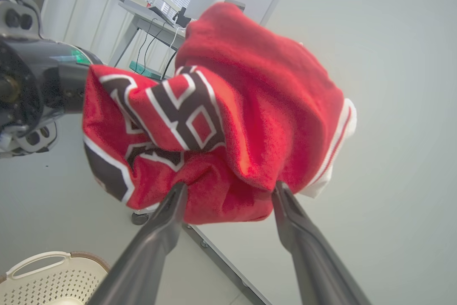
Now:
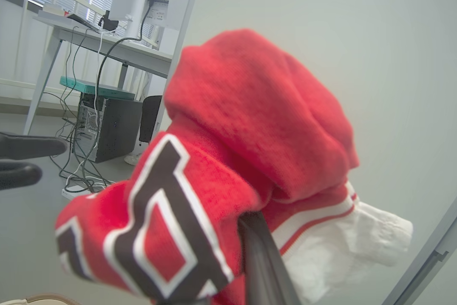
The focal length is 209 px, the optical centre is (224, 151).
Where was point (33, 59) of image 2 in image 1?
[108, 41]
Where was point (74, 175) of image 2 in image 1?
hidden
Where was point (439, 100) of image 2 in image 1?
out of view
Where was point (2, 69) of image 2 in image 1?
[81, 45]
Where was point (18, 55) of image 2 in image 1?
[96, 35]
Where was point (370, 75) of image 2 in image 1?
[450, 116]
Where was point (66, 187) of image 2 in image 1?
hidden
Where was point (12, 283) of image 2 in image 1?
[58, 235]
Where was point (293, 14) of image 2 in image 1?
[375, 38]
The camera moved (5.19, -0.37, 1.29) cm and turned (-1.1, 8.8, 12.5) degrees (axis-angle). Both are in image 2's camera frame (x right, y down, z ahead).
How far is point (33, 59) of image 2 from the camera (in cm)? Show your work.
Same point in image 1: (108, 41)
Lens distortion: too large to triangulate
Depth by eye ≈ 214.0 cm
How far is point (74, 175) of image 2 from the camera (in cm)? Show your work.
Same point in image 1: hidden, so can't triangulate
Depth by eye ≈ 114.2 cm
